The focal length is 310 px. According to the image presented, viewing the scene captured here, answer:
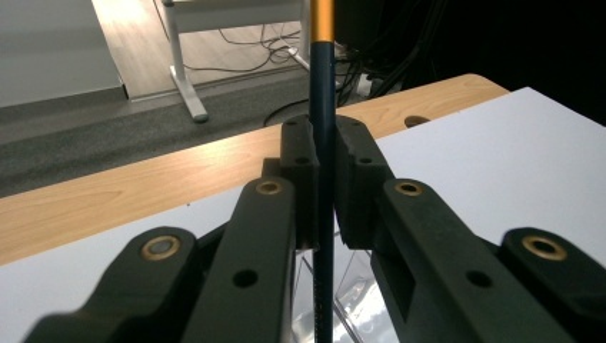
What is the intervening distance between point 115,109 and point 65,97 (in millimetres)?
204

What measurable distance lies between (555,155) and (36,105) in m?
1.821

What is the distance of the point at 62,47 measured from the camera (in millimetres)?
1293

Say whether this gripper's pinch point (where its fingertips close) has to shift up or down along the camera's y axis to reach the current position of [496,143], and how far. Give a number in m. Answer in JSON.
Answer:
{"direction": "up", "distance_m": 0.033}

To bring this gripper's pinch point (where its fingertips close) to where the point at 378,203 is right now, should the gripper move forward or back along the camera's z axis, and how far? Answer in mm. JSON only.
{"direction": "back", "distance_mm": 24}

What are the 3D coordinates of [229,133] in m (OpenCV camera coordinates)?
(-0.342, -0.177, 1.440)

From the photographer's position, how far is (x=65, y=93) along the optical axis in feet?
4.600

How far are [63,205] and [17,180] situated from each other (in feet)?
3.768

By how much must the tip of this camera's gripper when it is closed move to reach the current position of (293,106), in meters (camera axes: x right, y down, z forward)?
(-0.055, -0.341, 1.538)

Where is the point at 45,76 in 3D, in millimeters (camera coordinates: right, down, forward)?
(-1112, -411, 1325)

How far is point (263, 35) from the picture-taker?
2.199 m

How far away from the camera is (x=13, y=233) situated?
0.277 meters

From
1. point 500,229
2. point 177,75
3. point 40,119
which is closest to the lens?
point 500,229

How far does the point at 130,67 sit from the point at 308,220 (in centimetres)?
204.1

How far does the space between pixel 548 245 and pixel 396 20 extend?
162.9cm

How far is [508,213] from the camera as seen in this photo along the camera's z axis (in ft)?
1.071

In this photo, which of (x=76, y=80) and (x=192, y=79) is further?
(x=192, y=79)

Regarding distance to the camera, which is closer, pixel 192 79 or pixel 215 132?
pixel 215 132

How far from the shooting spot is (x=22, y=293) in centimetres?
22.1

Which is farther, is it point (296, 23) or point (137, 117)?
point (296, 23)

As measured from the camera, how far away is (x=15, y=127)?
1308mm

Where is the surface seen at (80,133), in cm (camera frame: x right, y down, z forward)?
(-96.1, -16.5, 133.0)

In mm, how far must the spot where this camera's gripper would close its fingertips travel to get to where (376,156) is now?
25

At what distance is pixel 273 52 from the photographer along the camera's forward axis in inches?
80.54

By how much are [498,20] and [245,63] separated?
4.317 feet

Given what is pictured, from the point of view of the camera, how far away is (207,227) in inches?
10.90

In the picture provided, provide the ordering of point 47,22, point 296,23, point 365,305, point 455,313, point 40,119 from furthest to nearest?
point 296,23 → point 40,119 → point 47,22 → point 365,305 → point 455,313
